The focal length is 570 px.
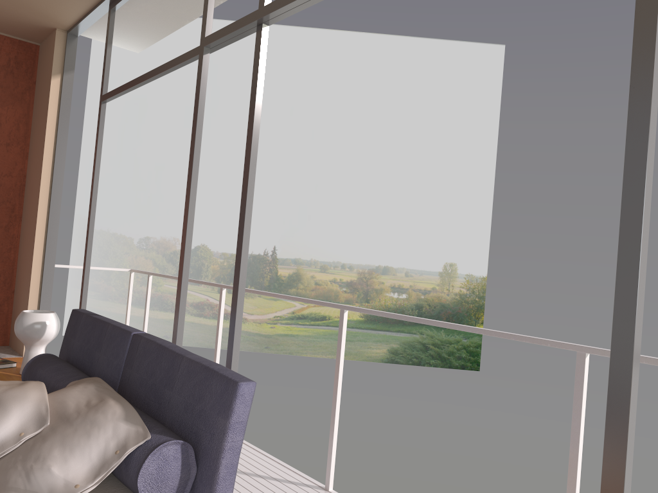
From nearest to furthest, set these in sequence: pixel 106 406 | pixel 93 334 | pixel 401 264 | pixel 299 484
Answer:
pixel 106 406 → pixel 93 334 → pixel 299 484 → pixel 401 264

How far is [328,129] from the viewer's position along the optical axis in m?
22.0

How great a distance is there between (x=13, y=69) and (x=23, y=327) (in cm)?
338

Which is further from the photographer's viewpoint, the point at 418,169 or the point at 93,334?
the point at 418,169

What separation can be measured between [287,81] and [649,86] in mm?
21813

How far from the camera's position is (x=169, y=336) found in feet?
71.4

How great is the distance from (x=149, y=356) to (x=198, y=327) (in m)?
20.3

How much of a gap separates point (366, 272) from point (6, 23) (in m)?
17.7

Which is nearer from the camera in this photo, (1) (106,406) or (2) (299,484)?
(1) (106,406)

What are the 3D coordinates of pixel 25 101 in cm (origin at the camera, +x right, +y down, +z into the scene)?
(-287, -138, 538)

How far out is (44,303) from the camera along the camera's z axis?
4987 millimetres

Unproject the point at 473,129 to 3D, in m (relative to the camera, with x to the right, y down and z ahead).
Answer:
(5.59, -4.54, 22.07)

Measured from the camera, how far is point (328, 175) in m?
22.0

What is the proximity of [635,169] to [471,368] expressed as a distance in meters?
21.7

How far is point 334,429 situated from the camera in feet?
10.1

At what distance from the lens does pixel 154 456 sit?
1626 millimetres

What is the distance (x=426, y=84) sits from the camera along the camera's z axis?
22.1 m

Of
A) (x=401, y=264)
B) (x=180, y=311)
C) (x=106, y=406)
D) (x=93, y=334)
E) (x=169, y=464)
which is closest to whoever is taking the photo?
(x=169, y=464)

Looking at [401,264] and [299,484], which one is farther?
[401,264]

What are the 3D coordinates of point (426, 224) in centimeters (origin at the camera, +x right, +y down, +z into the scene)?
(375, -85, 2196)

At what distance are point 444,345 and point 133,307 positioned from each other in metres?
12.0

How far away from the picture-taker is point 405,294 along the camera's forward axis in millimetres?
21883

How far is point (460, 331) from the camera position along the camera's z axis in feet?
71.7
